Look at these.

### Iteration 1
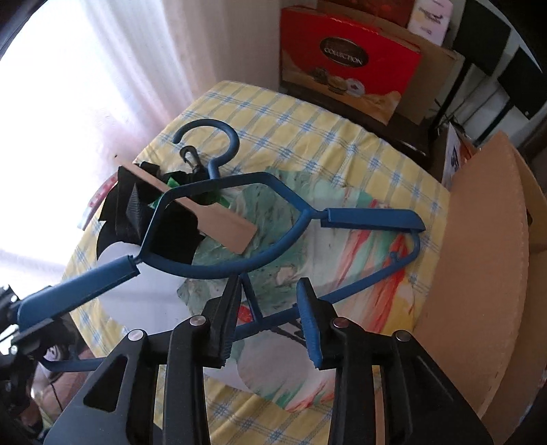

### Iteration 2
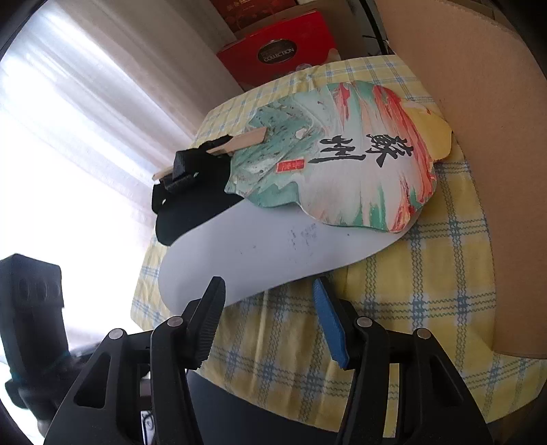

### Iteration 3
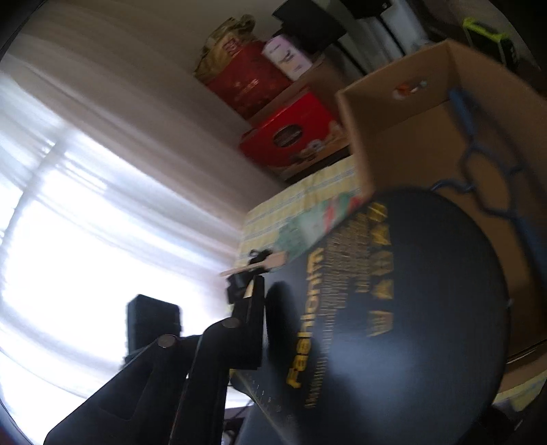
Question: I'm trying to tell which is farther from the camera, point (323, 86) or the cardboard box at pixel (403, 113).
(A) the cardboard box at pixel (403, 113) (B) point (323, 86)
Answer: B

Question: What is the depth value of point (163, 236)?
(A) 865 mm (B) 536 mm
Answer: B

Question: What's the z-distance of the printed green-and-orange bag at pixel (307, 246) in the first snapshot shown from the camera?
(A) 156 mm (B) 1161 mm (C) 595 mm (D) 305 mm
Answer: A

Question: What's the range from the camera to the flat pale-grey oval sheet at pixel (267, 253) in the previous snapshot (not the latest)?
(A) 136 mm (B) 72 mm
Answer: A

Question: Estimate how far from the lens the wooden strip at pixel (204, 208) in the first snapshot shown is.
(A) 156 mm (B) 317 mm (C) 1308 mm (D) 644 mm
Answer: A

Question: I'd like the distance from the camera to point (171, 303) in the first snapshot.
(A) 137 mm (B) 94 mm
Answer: A

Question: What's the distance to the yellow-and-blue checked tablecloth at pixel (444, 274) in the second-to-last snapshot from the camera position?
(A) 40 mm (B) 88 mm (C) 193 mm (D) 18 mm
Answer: B

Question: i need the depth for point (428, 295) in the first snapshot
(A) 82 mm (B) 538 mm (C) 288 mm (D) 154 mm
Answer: D

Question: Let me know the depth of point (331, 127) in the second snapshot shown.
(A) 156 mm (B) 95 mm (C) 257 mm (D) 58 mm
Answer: A

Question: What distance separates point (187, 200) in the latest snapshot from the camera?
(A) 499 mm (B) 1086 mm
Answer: A

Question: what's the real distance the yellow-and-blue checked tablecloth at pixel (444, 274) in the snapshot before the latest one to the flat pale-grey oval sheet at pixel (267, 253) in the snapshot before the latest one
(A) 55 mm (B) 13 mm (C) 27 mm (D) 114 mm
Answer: D

